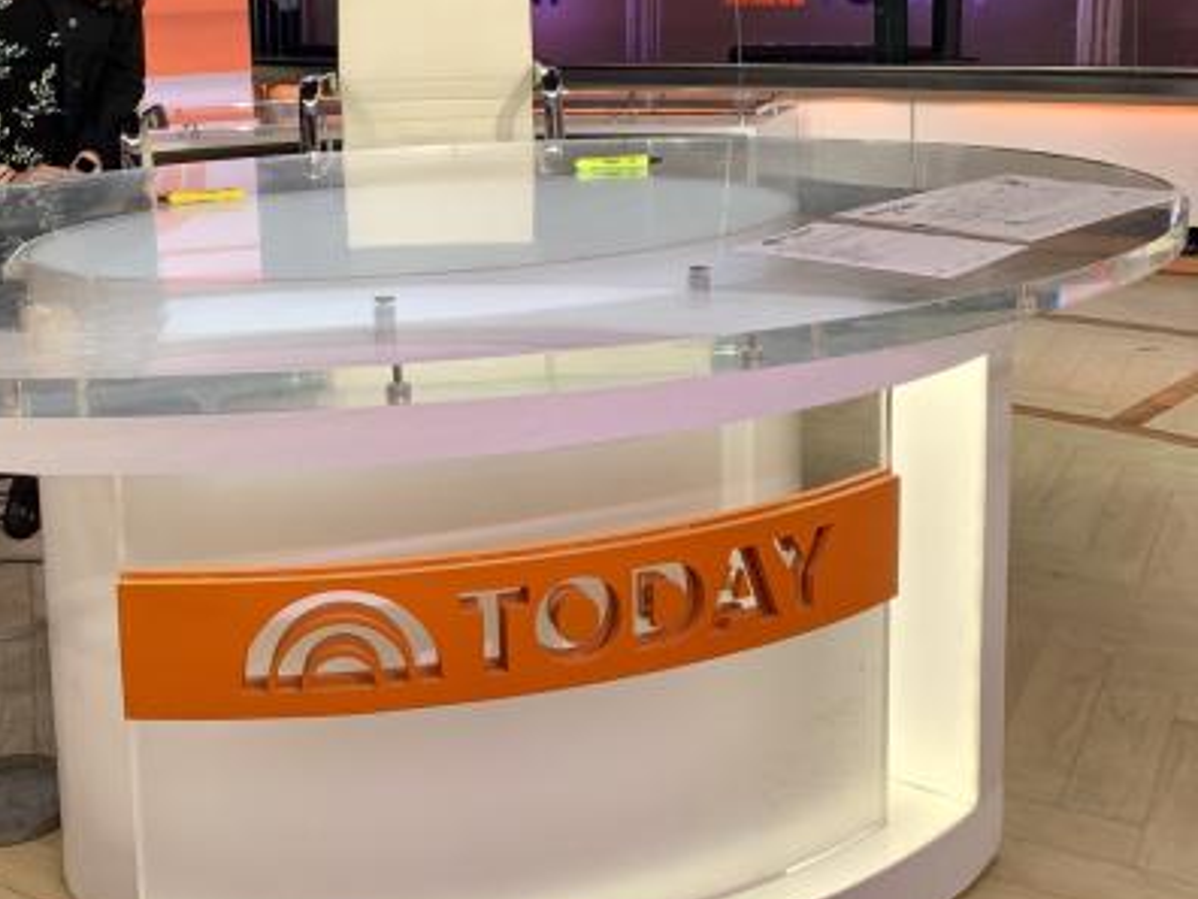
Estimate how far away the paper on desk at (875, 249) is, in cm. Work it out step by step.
Opposite edges: (770, 238), (993, 265)
True span ≈ 25.4 cm
Span in pixels = √((993 - 770)² + (265 - 238)²) = 225 px
Focal length ≈ 1710 px
Depth = focal length × true span / span in pixels = 1710 × 25.4 / 225 = 193.0 cm
